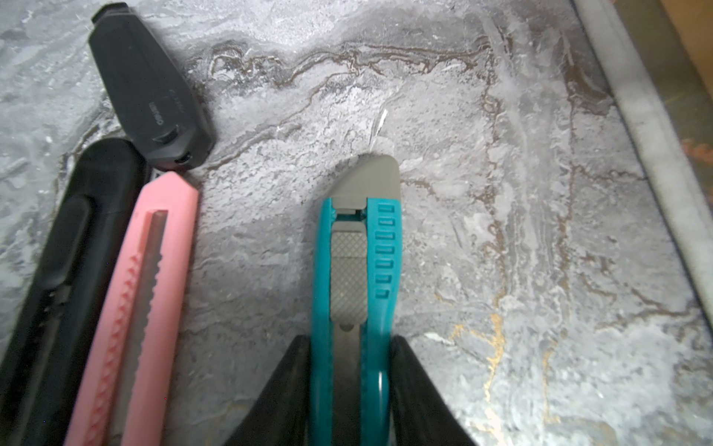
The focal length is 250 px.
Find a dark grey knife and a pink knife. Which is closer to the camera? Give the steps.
Dark grey knife: at (150, 88), depth ≈ 12.1 cm
Pink knife: at (143, 300), depth ≈ 9.5 cm
Depths: 9.5 < 12.1
Closer: pink knife
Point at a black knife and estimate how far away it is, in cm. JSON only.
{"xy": [65, 289], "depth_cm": 9.0}
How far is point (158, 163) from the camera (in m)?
0.112
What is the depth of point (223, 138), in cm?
12.0
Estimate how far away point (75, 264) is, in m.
0.093
